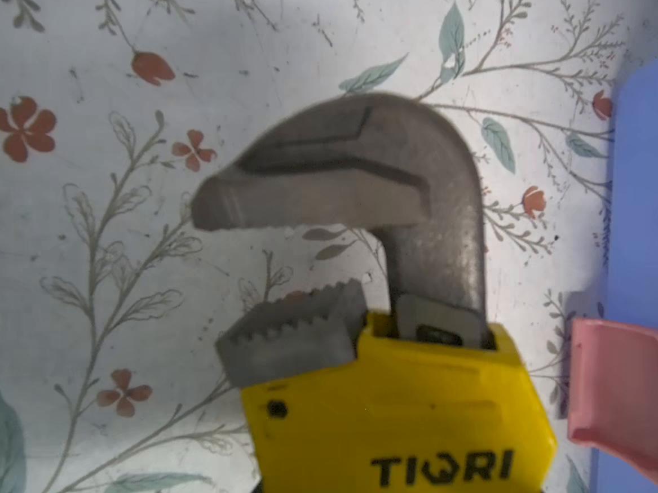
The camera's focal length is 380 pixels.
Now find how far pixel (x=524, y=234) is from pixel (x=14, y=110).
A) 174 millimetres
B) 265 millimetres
A
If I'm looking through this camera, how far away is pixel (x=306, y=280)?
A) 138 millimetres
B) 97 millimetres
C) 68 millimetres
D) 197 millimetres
A
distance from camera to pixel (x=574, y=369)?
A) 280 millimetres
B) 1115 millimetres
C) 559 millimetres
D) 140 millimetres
D
